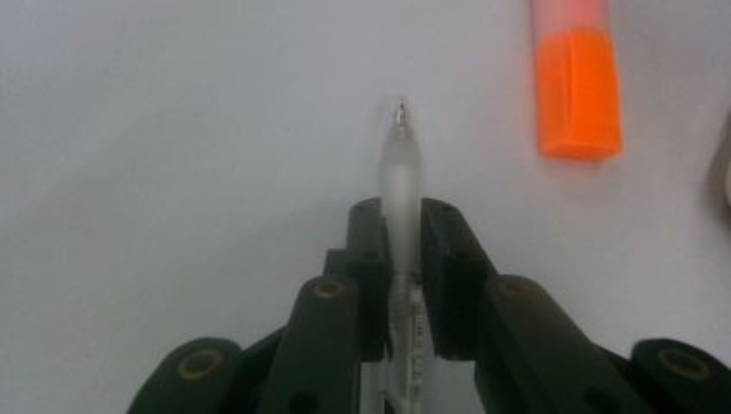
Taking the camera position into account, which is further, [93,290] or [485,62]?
[485,62]

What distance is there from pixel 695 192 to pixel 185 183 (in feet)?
0.561

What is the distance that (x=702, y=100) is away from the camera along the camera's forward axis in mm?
140

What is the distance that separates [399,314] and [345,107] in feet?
0.224

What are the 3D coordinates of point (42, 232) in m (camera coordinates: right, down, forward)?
(-0.090, 0.007, 0.103)

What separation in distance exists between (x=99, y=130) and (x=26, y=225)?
3.2cm

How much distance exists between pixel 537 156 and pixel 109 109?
0.137 m

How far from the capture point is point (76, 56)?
0.115 metres

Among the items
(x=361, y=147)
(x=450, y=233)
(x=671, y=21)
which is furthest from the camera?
(x=671, y=21)

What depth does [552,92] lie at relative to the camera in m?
0.121

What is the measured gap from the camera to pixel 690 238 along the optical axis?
0.415 feet

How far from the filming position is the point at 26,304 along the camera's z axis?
0.324 ft

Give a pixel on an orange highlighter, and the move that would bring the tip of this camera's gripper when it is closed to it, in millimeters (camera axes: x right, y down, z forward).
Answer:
(574, 81), offset (57, -47, 4)

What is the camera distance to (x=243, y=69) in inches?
4.76

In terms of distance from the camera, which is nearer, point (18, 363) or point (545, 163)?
point (18, 363)

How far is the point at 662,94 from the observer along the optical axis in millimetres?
139

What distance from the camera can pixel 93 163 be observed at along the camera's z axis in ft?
0.356

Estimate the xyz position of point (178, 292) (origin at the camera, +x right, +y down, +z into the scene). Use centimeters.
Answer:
(-5.2, 2.4, 10.4)
